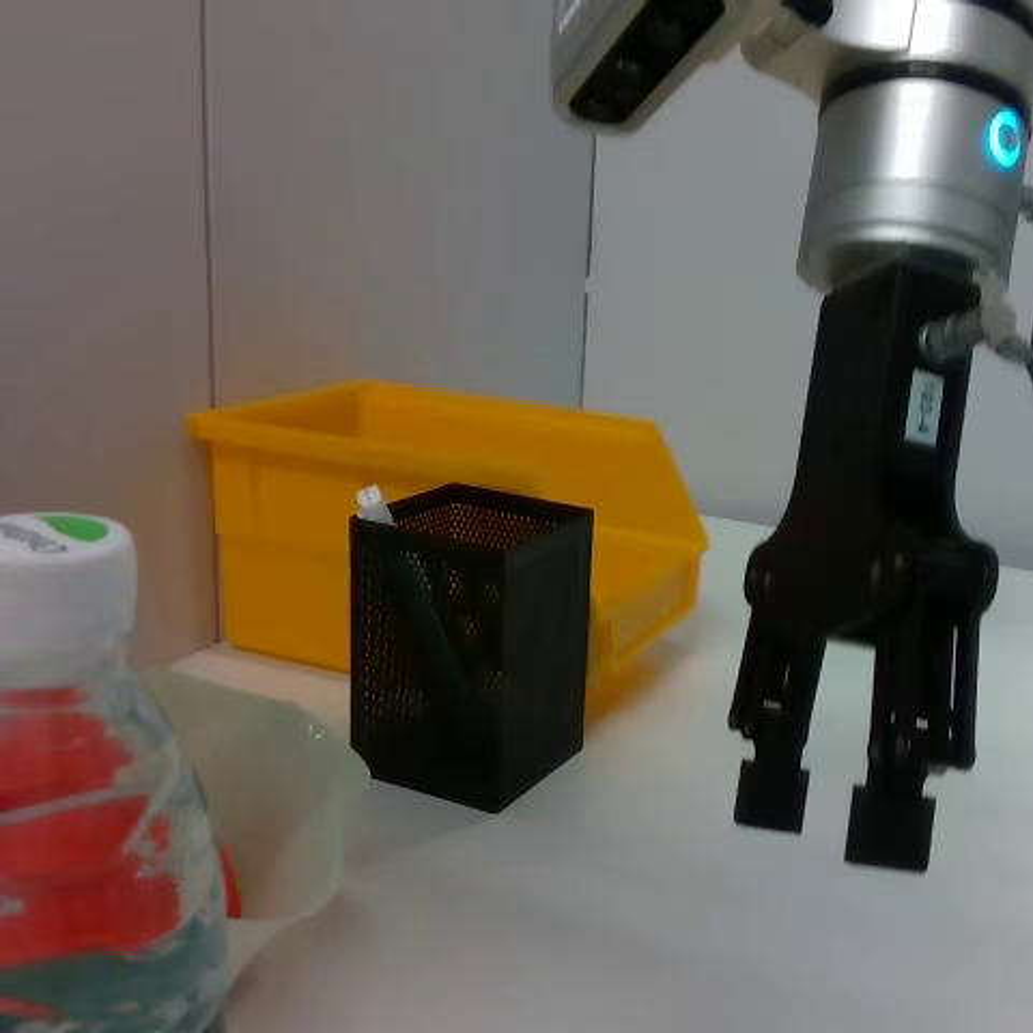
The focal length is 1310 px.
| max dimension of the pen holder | 135 mm |
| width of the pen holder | 96 mm |
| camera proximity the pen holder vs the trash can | the pen holder |
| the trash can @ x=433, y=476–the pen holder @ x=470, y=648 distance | 111 mm |
